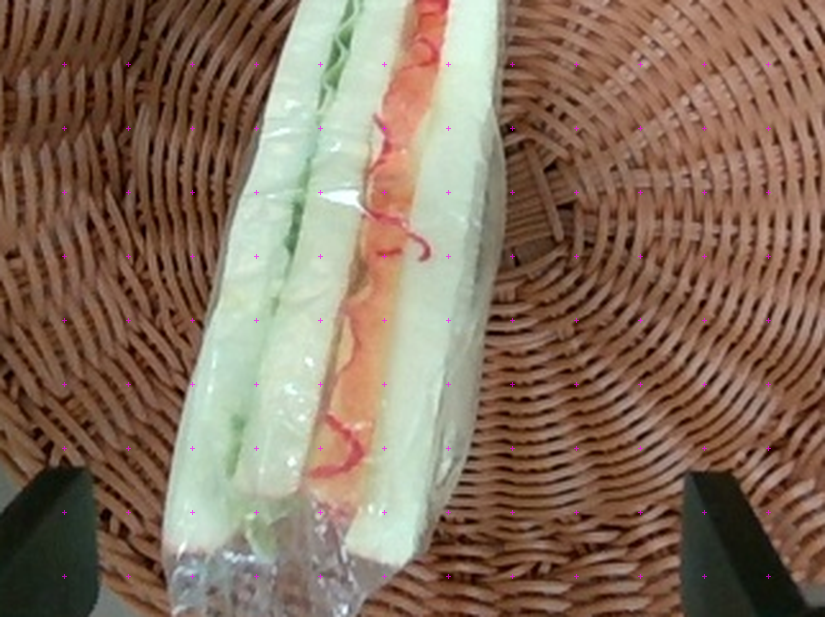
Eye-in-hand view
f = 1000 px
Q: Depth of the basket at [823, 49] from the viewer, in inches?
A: about 10.2 in
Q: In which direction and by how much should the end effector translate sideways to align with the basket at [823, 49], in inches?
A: 4.1 in to the right
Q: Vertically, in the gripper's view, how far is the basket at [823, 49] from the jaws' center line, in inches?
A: 2.6 in up
